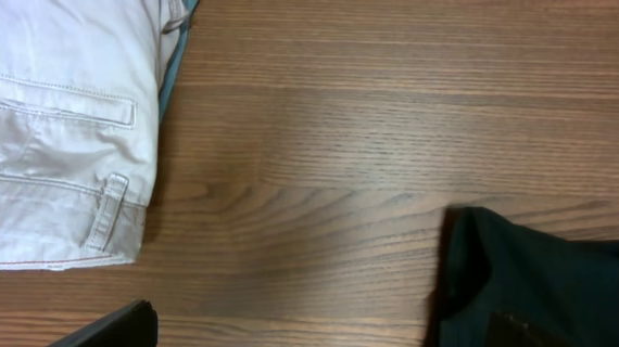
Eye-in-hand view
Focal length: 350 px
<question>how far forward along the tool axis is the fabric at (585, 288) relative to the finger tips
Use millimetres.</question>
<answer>~187 millimetres.</answer>
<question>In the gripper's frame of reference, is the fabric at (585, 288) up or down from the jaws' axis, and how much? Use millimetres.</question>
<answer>Down 151 millimetres.</answer>
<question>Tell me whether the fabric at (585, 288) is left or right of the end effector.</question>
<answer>Right.</answer>
